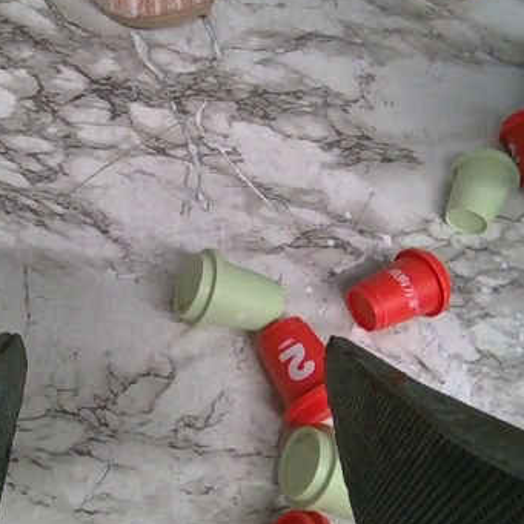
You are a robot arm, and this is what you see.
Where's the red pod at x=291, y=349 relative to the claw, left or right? right
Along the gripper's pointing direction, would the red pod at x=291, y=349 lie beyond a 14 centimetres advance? no
